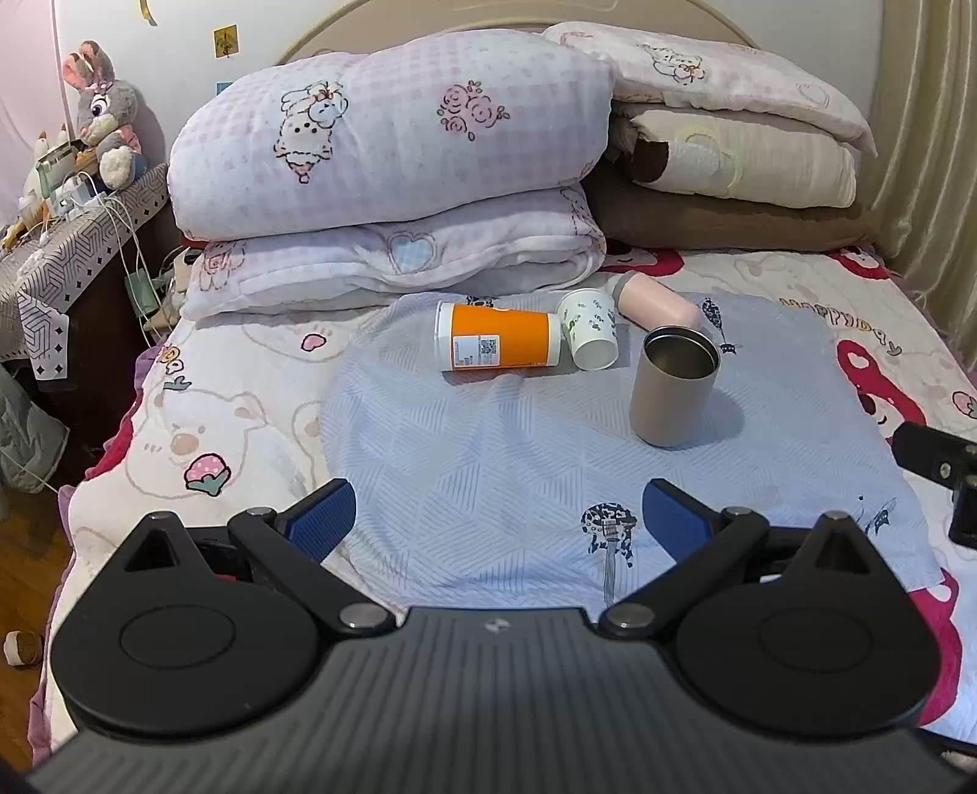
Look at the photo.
(1) If a tool must reach the orange canister from the side not facing the grey metal cup seen at <679, 360>, is that left or right, from the camera's view?
Solution: left
(2) Would sliding the orange canister rightward in the image start closing the horizontal gap to the grey metal cup seen at <679, 360>?
Solution: yes
(3) Swinging the camera right or left would put the pink bottle seen at <646, 302> closer to the centre of view. Which is it?
Solution: right
